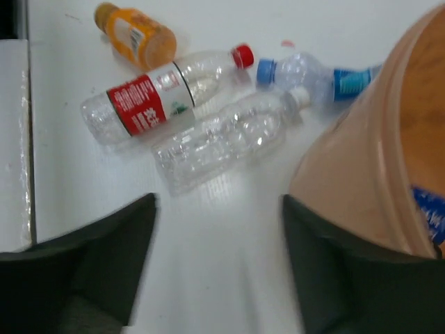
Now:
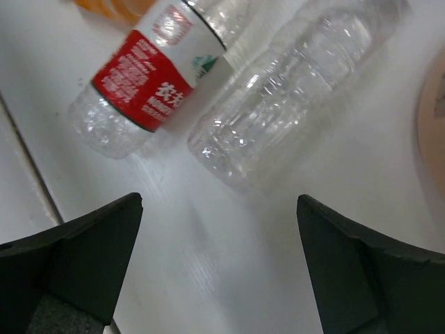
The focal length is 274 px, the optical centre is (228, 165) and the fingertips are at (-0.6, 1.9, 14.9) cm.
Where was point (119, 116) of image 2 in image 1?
[116, 117]
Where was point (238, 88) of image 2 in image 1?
[194, 128]
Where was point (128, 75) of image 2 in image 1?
[132, 96]
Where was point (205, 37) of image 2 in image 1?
[184, 93]
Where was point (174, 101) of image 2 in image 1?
[152, 122]
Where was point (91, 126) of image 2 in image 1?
[96, 115]
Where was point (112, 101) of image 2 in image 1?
[116, 106]
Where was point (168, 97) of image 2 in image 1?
[150, 117]
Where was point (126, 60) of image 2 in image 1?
[134, 88]
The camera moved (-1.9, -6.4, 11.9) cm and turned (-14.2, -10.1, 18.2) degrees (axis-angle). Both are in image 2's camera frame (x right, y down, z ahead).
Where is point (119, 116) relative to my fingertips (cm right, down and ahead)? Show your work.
Match in image 1: (116, 117)
Lens distortion: small
With the camera's turn undone = (116, 117) rotated by (14.2, 10.1, -18.2) degrees = (144, 80)
Disparity in y = 80 − 116 = -36 px
Pixels from centre = 80 − 165 = -85 px
Depth = (focal length × move down − pixels from centre × move ahead) / disparity = (274 × (-6.4) − (-85) × 11.9) / (-36) = (-1753.6 − (-1011.5)) / (-36) = -742.1 / (-36) = 20.6 cm
Right of the camera = (x − centre x) × depth / focal length = (119 − 228) × 20.6 / 274 = -8.2 cm
Down from the camera = (y − centre y) × depth / focal length = (116 − 165) × 20.6 / 274 = -3.7 cm
From the fingertips = (right, down, depth) − fingertips = (-8.2, -3.7, 20.6) − (-0.6, 1.9, 14.9) = (-7.6, -5.6, 5.7) cm
Between the fingers? no
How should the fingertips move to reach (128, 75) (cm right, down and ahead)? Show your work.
Match in image 1: (132, 96)
Lens distortion: small
With the camera's turn undone = (132, 96) rotated by (14.2, 10.1, -18.2) degrees = (150, 53)
Disparity in x = 150 − 128 = 22 px
Pixels from centre = 150 − 228 = -78 px
Depth = (focal length × move right − pixels from centre × move ahead) / disparity = (274 × (-1.9) − (-78) × 11.9) / 22 = (-520.6 − (-928.2)) / 22 = 407.6 / 22 = 18.5 cm
Right of the camera = (x − centre x) × depth / focal length = (128 − 228) × 18.5 / 274 = -6.8 cm
Down from the camera = (y − centre y) × depth / focal length = (75 − 165) × 18.5 / 274 = -6.1 cm
From the fingertips = (right, down, depth) − fingertips = (-6.8, -6.1, 18.5) − (-0.6, 1.9, 14.9) = (-6.2, -8.0, 3.6) cm
Between the fingers? no
